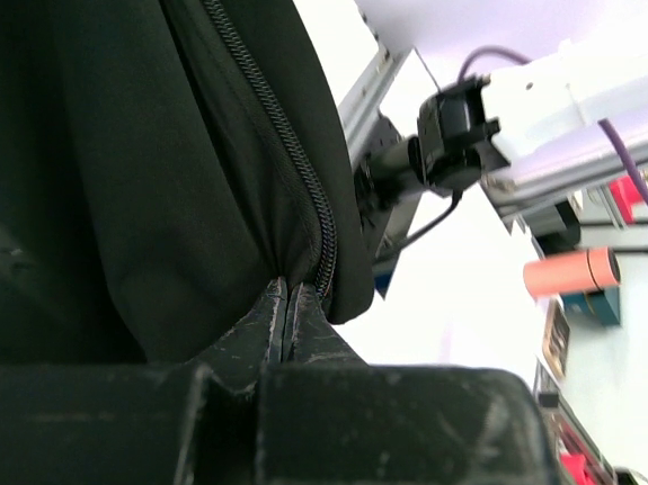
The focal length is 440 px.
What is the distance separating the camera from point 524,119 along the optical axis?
353 millimetres

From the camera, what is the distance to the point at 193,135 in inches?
6.65

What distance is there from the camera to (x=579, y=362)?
86.99 inches

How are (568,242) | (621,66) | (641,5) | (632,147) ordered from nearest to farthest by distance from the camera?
(621,66) < (641,5) < (632,147) < (568,242)

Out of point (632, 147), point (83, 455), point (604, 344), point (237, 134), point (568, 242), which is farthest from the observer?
point (604, 344)

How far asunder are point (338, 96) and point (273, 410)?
0.504 metres

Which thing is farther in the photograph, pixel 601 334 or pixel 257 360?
pixel 601 334

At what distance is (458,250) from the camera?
0.623m

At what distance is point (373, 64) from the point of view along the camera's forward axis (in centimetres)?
59.5

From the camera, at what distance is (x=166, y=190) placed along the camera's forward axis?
0.172 metres

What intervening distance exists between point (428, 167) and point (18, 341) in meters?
0.338

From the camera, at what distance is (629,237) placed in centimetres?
175.0

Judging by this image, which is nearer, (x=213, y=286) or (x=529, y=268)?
(x=213, y=286)

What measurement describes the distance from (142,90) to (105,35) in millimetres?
24

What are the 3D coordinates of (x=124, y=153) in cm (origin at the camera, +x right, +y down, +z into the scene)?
(-7.8, -3.5, 17.0)

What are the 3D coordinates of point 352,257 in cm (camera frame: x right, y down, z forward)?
(1.0, 0.5, 15.3)

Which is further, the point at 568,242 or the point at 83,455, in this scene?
the point at 568,242

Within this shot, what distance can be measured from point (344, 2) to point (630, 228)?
5.577ft

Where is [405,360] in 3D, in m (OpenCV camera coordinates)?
(0.085, 0.124, 0.467)

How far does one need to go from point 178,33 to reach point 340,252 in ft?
0.347

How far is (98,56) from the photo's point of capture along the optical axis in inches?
6.38

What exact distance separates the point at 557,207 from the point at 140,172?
1.075 m

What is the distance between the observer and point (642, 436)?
1893 mm
